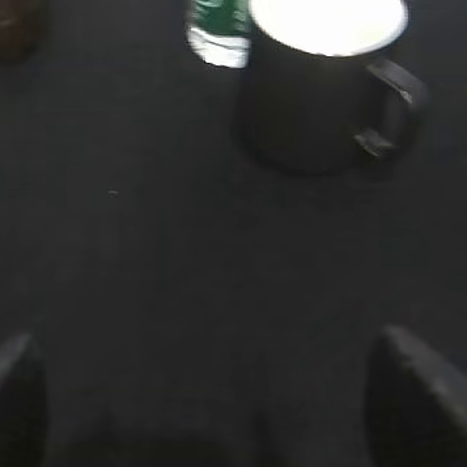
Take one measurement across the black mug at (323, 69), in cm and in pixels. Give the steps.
Actual size ≈ 7.0 cm
Edges: (243, 69), (406, 69)
Size in pixels = 406 - 243 = 163 px
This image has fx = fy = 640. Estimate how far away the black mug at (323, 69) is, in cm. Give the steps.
Distance from the camera = focal length × actual size / size in pixels = 640 × 7.0 / 163 = 27.5 cm
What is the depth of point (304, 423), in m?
0.23
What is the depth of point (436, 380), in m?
0.09
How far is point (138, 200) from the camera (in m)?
0.30
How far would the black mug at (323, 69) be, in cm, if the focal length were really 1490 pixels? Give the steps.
Distance from the camera = focal length × actual size / size in pixels = 1490 × 7.0 / 163 = 64.0 cm
